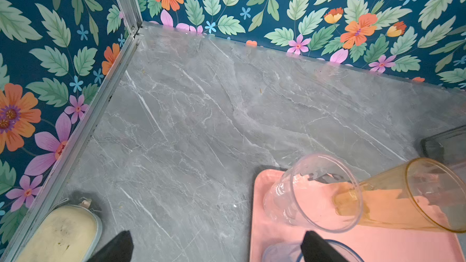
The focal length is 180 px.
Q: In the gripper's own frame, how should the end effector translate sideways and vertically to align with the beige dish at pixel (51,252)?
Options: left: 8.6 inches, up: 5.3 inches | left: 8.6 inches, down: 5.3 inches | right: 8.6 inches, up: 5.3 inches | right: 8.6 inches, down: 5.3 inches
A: left: 8.6 inches, down: 5.3 inches
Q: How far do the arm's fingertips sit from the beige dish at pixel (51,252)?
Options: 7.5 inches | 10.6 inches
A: 10.6 inches
